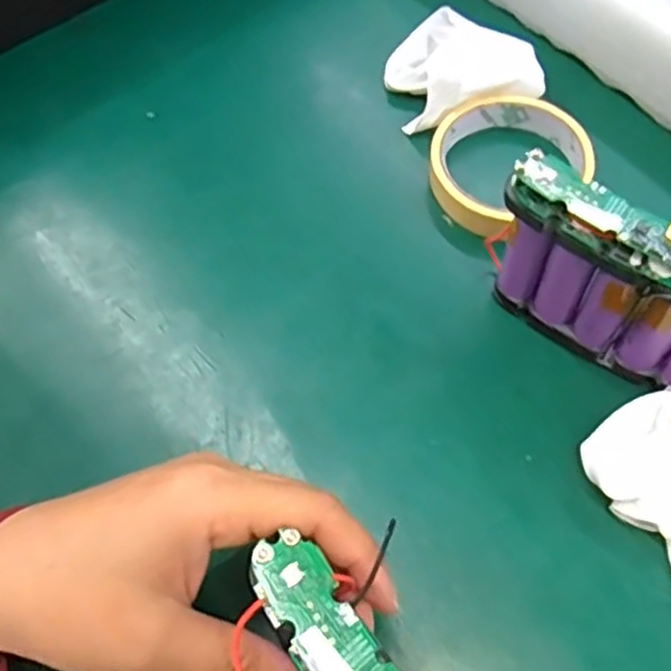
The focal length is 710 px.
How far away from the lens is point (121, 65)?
44.5 cm

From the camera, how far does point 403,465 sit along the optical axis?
1.059 feet

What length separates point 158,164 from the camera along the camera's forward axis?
0.41 meters

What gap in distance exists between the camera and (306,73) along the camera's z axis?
17.26 inches

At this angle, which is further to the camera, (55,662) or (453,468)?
(453,468)

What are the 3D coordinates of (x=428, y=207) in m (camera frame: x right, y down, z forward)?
(0.053, -0.072, 0.395)

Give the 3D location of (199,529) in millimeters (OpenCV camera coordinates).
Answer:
(-42, 60, 222)

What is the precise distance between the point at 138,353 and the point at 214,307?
4.4 cm

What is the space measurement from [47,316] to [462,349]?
21.4 cm

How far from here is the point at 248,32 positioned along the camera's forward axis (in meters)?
0.45

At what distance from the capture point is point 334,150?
1.370 feet

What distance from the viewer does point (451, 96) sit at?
394 millimetres

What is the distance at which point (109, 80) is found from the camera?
1.443 ft

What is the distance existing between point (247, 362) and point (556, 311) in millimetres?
153

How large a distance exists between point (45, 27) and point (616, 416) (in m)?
0.43

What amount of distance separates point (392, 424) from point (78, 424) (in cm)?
15.0

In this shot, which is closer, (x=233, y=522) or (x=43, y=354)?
(x=233, y=522)

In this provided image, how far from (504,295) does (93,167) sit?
24.3cm

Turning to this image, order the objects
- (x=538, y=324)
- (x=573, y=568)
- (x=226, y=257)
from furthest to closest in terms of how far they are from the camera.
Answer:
(x=226, y=257)
(x=538, y=324)
(x=573, y=568)

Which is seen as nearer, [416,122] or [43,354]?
[43,354]

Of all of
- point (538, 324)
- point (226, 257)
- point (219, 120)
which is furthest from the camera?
point (219, 120)

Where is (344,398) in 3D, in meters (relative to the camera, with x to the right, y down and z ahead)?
(0.004, 0.030, 0.339)

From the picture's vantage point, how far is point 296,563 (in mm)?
216
